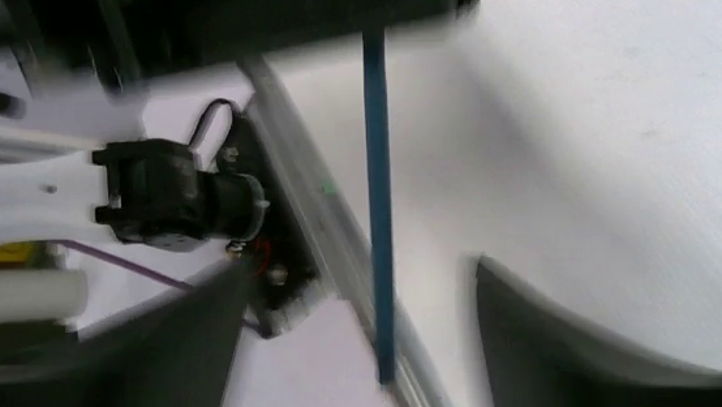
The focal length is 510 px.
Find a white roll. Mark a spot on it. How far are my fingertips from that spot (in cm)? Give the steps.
Where the fingertips would meet: at (360, 267), depth ≈ 14.9 cm
White roll: at (0, 296), depth ≈ 74.6 cm
Ahead = object depth − fingertip depth = 74.6 − 14.9 = 59.7 cm
Right of the fingertips ≈ -55.8 cm
Down from the fingertips ≈ 11.2 cm
Distance = √(ahead² + right² + down²) = √(59.7² + (-55.8)² + 11.2²) = 82.5 cm
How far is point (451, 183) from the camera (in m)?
0.359
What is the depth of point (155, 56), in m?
0.129
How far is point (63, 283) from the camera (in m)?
0.822
